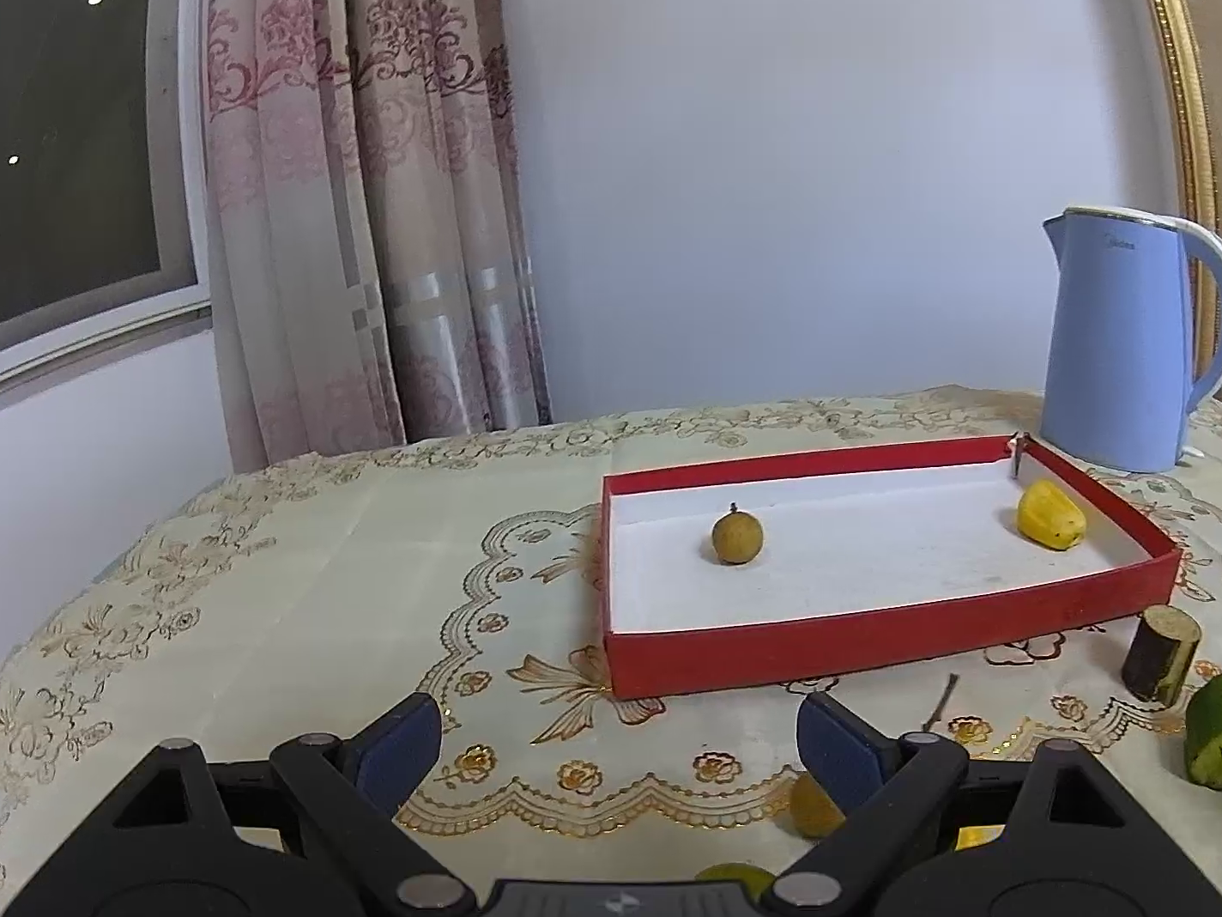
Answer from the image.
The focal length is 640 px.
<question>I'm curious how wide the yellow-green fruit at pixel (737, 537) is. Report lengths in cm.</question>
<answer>2.9 cm</answer>
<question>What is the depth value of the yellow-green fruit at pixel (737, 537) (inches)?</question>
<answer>13.9 in</answer>
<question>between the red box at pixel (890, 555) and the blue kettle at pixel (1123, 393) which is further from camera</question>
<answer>the blue kettle</answer>
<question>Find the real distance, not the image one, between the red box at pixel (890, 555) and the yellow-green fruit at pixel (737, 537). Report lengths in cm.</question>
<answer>9.3 cm</answer>
